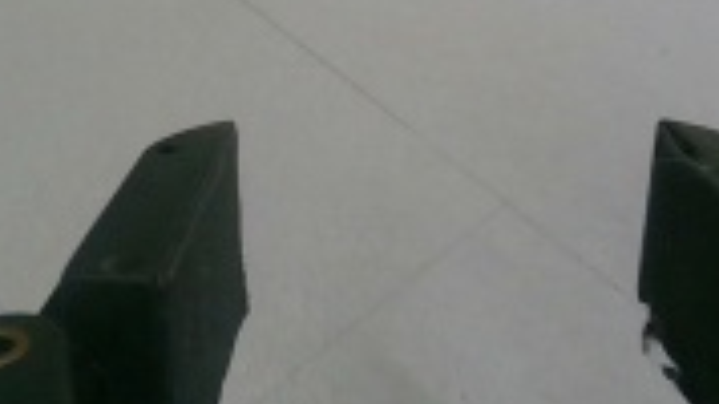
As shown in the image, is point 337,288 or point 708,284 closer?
point 708,284

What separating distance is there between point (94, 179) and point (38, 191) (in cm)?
1.3

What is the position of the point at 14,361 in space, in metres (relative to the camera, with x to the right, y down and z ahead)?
(-0.026, 0.012, 0.068)

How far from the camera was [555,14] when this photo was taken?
22.1 centimetres

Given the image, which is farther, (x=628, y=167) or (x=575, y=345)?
(x=628, y=167)

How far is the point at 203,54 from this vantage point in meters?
0.222

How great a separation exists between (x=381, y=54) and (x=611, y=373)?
9.7 cm

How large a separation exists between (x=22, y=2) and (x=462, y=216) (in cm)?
14.1

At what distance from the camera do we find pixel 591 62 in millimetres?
210

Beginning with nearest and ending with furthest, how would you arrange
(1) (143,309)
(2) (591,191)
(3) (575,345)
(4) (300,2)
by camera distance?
(1) (143,309) < (3) (575,345) < (2) (591,191) < (4) (300,2)

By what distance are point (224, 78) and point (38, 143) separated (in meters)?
0.046

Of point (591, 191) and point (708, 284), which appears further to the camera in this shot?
point (591, 191)

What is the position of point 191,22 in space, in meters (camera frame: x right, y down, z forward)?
(-0.044, -0.048, 0.231)

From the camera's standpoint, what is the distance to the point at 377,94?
209 mm

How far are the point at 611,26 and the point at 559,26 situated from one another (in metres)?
0.013

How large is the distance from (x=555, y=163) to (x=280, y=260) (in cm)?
6.3

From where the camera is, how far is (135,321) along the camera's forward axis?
0.072m

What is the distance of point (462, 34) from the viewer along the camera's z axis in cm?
22.0

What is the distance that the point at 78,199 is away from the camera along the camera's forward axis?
19.6cm

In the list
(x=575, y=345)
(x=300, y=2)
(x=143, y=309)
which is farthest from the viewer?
(x=300, y=2)

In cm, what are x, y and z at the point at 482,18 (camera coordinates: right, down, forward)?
(3.2, -4.7, 22.3)

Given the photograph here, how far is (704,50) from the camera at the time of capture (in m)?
0.210

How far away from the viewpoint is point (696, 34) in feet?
0.700
